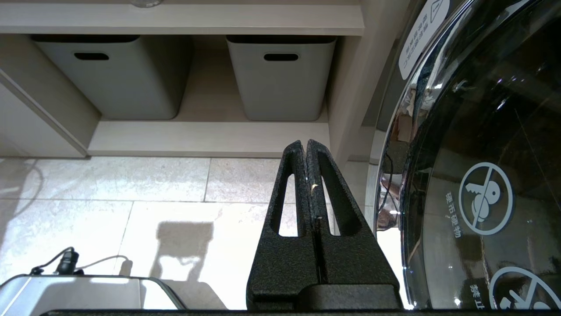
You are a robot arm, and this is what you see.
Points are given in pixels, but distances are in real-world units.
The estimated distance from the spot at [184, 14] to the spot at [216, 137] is 41.1 centimeters.
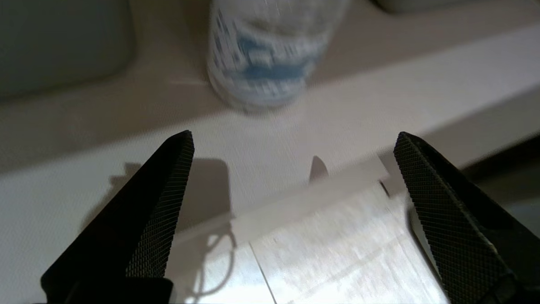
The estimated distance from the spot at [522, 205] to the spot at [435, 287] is 32.0 centimeters.
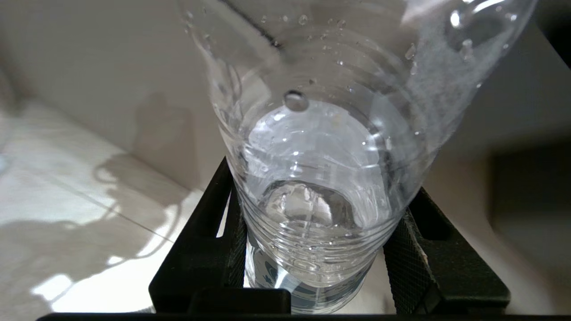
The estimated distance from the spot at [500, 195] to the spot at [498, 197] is 0.7 centimeters.
